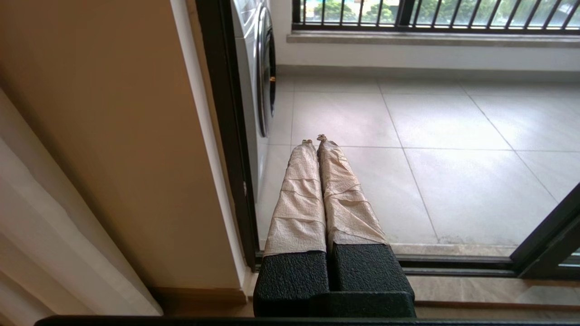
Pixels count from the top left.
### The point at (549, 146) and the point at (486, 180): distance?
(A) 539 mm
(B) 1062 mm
A

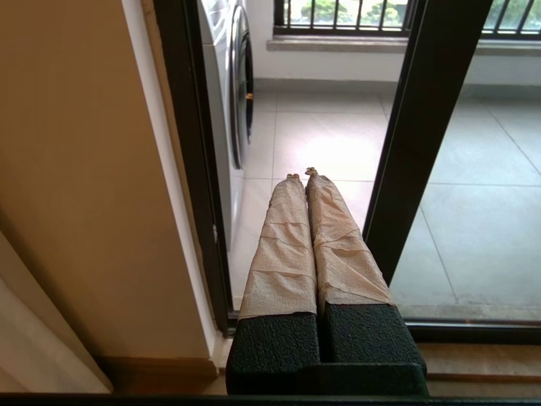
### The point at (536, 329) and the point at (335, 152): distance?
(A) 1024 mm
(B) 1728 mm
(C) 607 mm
A

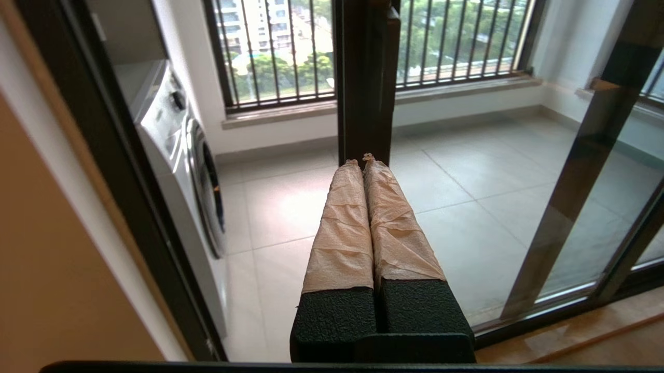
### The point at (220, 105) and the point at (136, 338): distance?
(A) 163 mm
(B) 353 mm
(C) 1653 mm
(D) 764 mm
C

